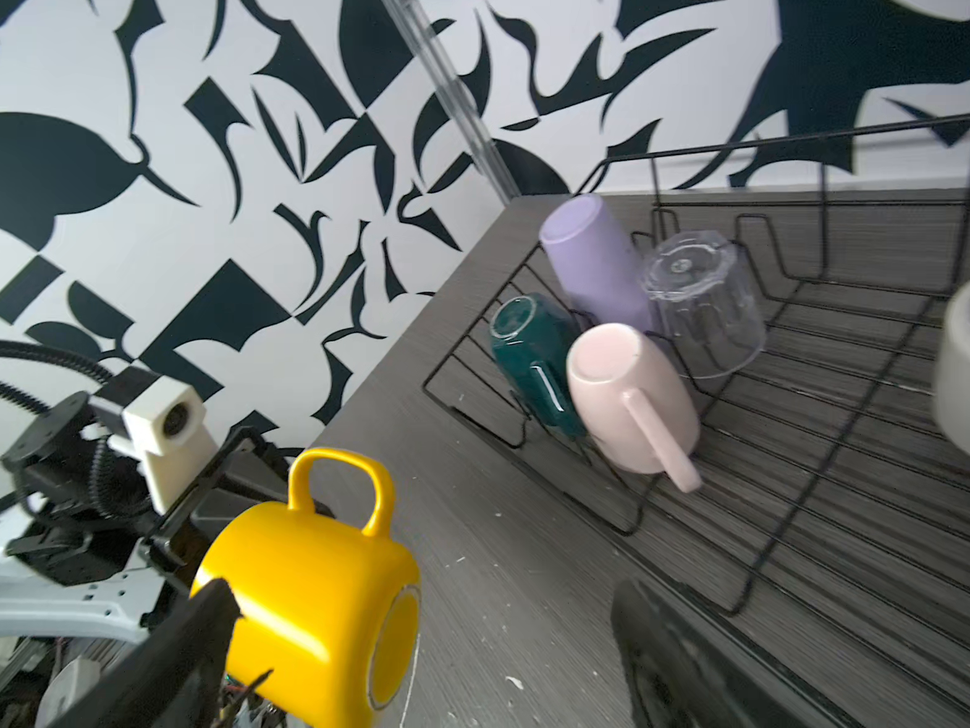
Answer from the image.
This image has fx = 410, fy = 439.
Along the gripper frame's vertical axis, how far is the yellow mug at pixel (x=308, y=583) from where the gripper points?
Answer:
Down by 80 mm.
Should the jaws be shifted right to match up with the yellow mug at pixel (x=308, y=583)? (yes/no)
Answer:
No.
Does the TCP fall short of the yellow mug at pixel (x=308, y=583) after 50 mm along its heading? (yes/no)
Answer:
Yes.
